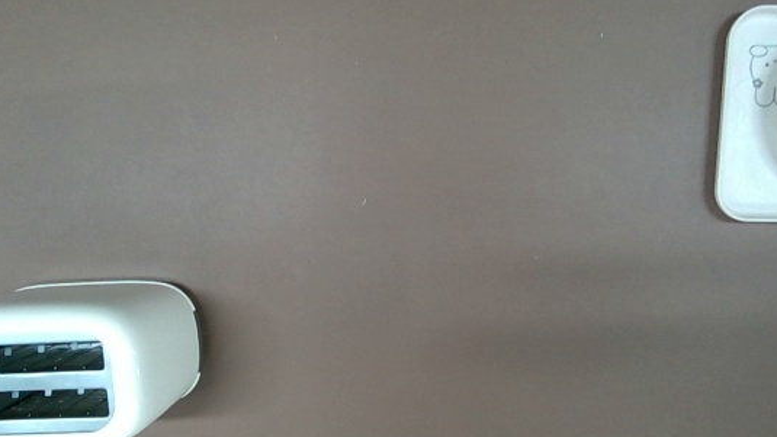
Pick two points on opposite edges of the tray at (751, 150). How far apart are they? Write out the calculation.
True size ≈ 22.4 cm
Opposite edges: (772, 6), (772, 221)
Apparent size = 221 − 6 = 215 px
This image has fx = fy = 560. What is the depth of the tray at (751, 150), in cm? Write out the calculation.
Depth = focal length × true size / apparent size = 560 × 22.4 / 215 = 58.3 cm
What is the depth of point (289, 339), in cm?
63.1
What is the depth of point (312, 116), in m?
0.61
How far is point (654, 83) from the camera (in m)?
0.60
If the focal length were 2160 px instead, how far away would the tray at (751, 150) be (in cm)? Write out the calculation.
Depth = focal length × true size / apparent size = 2160 × 22.4 / 215 = 225.0 cm
